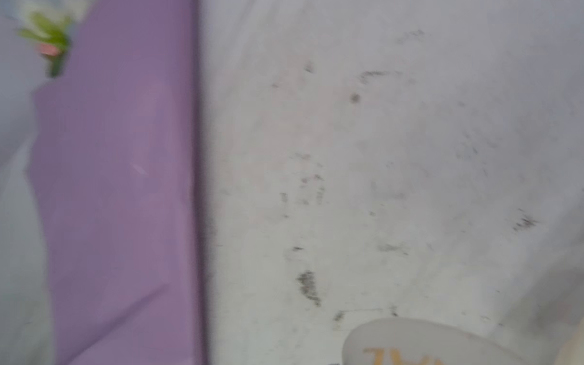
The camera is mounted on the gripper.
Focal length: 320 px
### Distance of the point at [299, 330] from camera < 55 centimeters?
Yes.

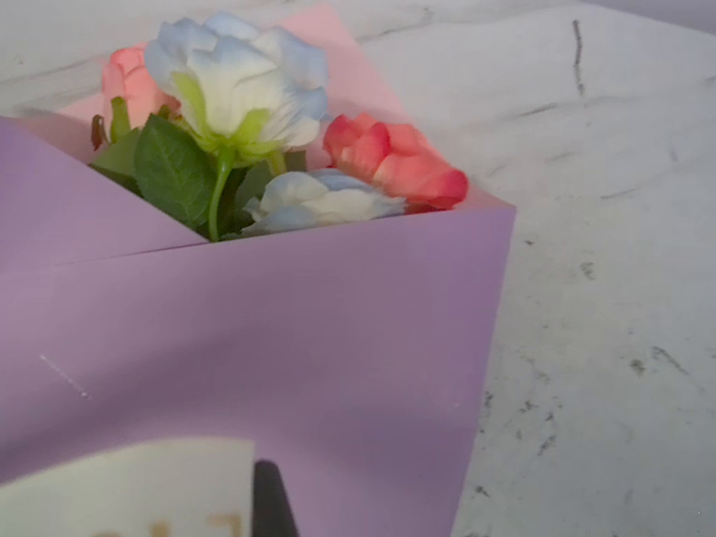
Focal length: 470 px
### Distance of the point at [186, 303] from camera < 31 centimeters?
Yes.

